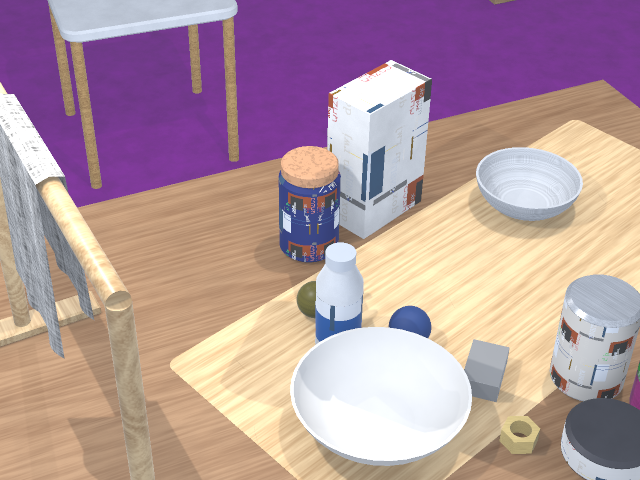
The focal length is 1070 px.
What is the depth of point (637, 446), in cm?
97.2
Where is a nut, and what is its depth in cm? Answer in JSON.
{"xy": [516, 441], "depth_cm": 99.7}
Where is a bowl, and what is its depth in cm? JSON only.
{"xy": [528, 183], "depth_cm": 133.6}
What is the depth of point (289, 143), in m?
3.01
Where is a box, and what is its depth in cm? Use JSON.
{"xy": [379, 144], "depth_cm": 118.8}
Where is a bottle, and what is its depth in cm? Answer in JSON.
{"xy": [338, 293], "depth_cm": 104.7}
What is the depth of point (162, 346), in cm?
111.3
